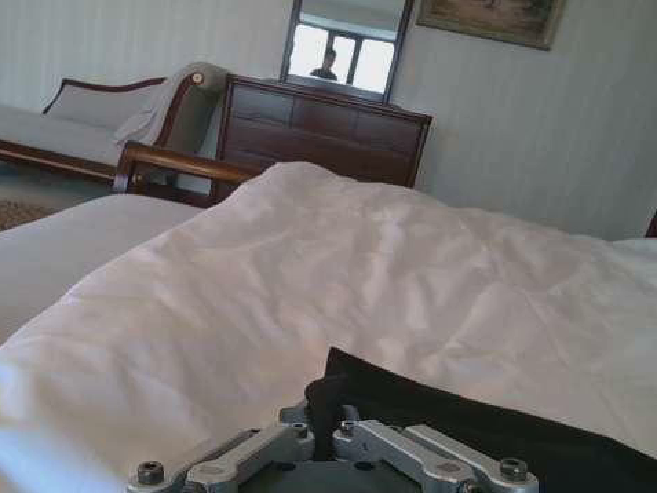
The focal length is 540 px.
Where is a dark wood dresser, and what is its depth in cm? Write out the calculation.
Location: (274, 121)
Endpoints: (221, 118), (421, 151)
Size in the image = √((421 - 221)² + (151 - 118)²) = 203 px
Physical size ≈ 114.8 cm
Distance from the camera = focal length × physical size / size in the image = 540 × 114.8 / 203 = 305.4 cm
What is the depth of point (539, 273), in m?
0.92
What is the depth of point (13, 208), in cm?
277.1
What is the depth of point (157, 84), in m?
3.45
